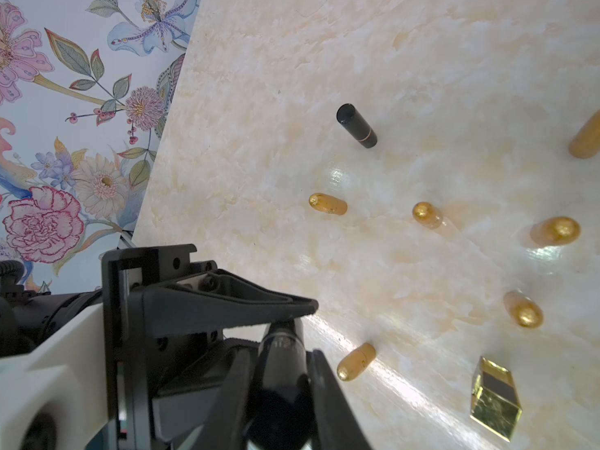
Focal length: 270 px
[request] Depth reading at the point at (596, 262) (mm)? Answer in a sentence.
[reply] The depth is 235 mm.
[request] Find the real distance, not the image one, between the point at (512, 118) and the point at (232, 172). In mm, please. Answer in a sentence.
[reply] My estimate is 366 mm.
[request] what is distance of the point at (333, 259) to the camera
In mm, please. Tell me briefly.
[reply] 348 mm, roughly.
[request] What distance separates the point at (151, 154) from the camera (mm)? Answer in a sentence.
[reply] Its depth is about 636 mm.
[request] Report the depth value at the point at (232, 172). In mm, please. Tell me briefly.
[reply] 456 mm or so.
[request] whats closer to the camera the point at (196, 427) or the point at (512, 118)
Answer in a sentence.
[reply] The point at (196, 427) is in front.
